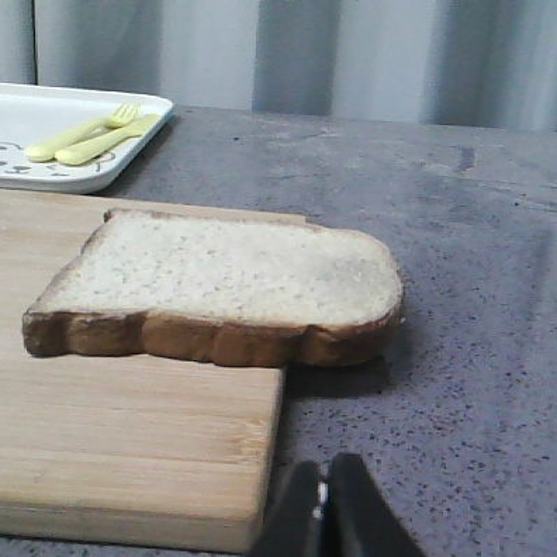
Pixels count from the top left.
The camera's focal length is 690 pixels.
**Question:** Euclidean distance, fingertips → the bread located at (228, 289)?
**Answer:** 16.8 cm

